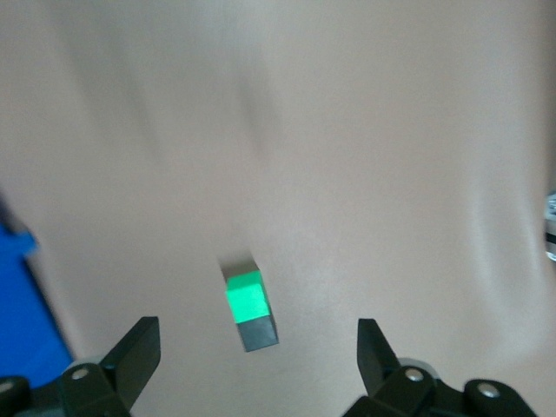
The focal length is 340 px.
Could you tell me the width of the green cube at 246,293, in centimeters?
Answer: 3.4 centimeters
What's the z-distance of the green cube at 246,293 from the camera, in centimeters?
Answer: 30.1 centimeters
